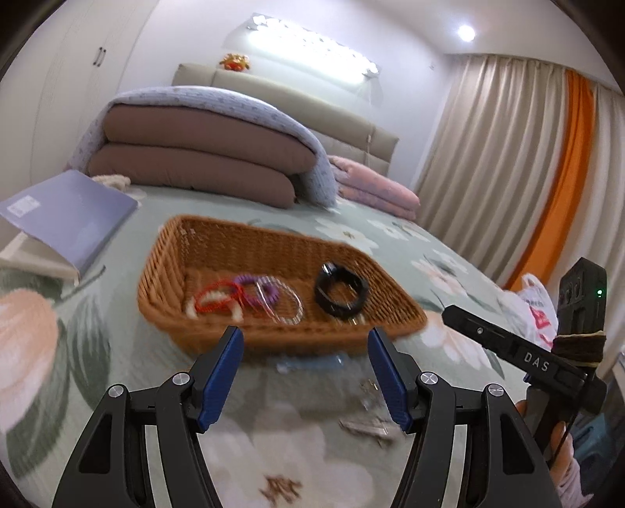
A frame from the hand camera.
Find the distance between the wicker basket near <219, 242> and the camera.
around 29.2cm
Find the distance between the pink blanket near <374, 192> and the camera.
around 137.8cm
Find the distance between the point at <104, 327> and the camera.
around 15.9cm
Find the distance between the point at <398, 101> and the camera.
around 178.0cm
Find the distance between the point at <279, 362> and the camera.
around 21.2cm
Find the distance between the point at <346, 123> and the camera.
around 164.8cm
